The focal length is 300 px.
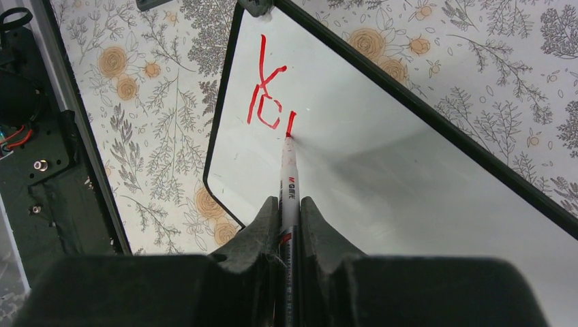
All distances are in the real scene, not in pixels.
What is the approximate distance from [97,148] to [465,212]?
1.276 ft

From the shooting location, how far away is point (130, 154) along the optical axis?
34.8 cm

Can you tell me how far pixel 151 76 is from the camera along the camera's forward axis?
1.153 ft

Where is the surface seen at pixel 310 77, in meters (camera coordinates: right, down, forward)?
(0.010, -0.047, 0.155)

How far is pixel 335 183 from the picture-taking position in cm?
18.8

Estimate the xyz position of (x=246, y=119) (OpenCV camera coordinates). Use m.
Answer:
(-0.031, -0.033, 0.204)

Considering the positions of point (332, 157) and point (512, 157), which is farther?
point (512, 157)

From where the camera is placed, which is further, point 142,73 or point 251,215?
point 142,73

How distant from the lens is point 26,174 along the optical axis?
36.0cm

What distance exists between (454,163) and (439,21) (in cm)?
24.1

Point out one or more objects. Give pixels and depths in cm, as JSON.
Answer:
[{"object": "whiteboard", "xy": [408, 157], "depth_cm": 14.7}, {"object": "white marker", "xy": [289, 177], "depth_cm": 15.3}]

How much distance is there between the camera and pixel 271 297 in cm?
8.9

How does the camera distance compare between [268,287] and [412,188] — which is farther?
[412,188]

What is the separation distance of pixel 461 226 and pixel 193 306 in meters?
0.158

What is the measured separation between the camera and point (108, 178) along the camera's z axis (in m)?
0.351

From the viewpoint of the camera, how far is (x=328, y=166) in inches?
7.20

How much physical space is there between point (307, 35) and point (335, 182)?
0.089m

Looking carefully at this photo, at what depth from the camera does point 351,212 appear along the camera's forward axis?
19.5 centimetres
